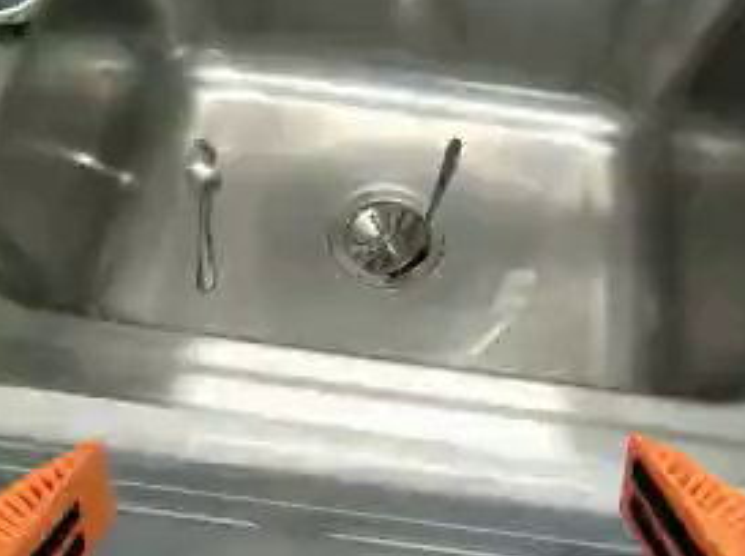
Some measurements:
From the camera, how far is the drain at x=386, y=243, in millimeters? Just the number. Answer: 597
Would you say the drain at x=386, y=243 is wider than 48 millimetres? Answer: yes
